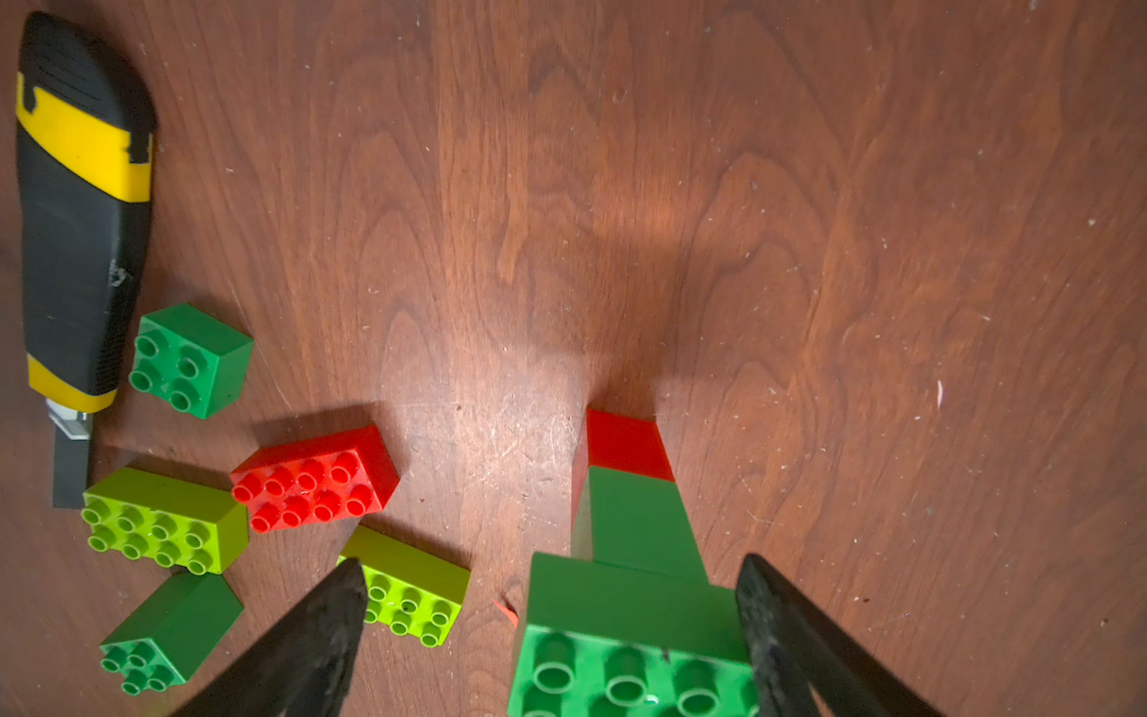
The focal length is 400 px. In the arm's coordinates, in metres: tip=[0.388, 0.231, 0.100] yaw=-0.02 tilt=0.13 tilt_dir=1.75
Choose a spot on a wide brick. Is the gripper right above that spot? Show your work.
Wide brick: pixel (627, 627)
Where the gripper would land: (556, 580)
Error right in the image ≈ 0.016 m
Error up in the image ≈ -0.004 m
Image right, in the arm's axes = (cos(yaw), sin(yaw)) = (cos(-0.02), sin(-0.02)) = (1.000, -0.020)
Image up, in the arm's axes = (-sin(yaw), cos(yaw)) = (0.020, 1.000)
Move = error right * image right + error up * image up = 0.016 * (1.000, -0.020) + (-0.004) * (0.020, 1.000) = (0.016, -0.004) m
New position = tip + move = (0.388, 0.231) + (0.016, -0.004) = (0.404, 0.227) m
Distance to move = sqrt(0.016^2 + (-0.004)^2) = 0.016 m
Lined up (within 0.02 m)? 0.016 < 0.02, so yes
